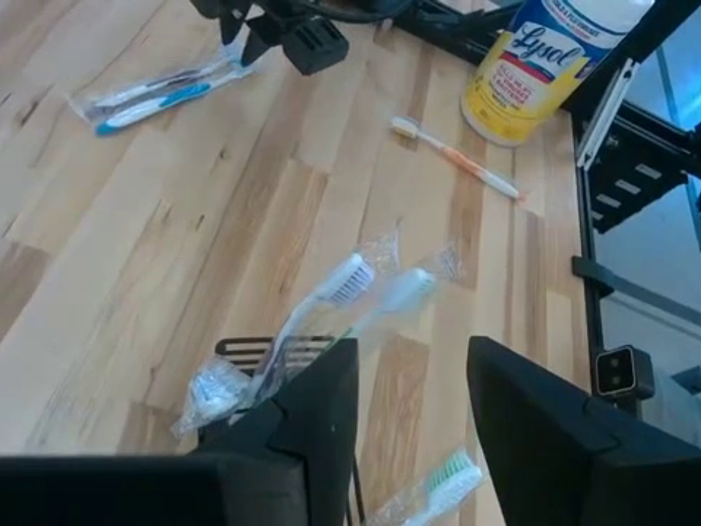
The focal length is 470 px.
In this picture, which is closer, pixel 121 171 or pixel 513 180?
pixel 121 171

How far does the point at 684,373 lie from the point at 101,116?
40.14 inches

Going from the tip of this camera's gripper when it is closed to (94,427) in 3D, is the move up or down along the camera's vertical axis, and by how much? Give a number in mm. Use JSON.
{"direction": "down", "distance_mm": 88}

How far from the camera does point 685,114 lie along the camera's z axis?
2.756m

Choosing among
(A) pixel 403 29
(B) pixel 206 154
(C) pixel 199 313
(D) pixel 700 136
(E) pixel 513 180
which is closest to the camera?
(C) pixel 199 313

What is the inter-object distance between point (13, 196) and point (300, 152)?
0.243 metres

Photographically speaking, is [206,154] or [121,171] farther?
[206,154]

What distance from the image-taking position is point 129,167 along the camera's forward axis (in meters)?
0.416

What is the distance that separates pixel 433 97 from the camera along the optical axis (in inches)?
23.68

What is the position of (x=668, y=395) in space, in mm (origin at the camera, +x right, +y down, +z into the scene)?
(517, 215, 735)

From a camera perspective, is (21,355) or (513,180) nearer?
(21,355)

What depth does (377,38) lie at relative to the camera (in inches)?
24.44

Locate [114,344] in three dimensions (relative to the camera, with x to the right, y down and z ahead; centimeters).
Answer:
(-16.9, 5.8, 34.6)

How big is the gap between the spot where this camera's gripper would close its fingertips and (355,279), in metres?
0.119

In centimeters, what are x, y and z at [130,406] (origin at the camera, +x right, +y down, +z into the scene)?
(-15.1, 9.9, 33.0)

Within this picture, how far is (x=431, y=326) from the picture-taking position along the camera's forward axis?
1.445ft

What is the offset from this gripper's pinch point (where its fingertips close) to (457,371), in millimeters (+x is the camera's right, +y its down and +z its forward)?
(82, 79, 318)

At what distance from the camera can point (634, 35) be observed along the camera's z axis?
58.5cm

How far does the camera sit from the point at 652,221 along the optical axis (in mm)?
2161

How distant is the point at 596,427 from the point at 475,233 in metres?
0.468

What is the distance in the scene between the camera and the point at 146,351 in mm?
351

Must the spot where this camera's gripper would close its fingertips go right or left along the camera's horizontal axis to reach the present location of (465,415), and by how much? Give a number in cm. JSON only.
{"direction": "right", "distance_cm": 8.5}

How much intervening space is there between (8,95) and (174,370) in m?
0.277

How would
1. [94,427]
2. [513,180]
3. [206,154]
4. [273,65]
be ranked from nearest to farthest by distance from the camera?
1. [94,427]
2. [206,154]
3. [273,65]
4. [513,180]

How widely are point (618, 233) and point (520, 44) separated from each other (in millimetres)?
1830

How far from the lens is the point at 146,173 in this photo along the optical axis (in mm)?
418

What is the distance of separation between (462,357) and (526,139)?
0.326m
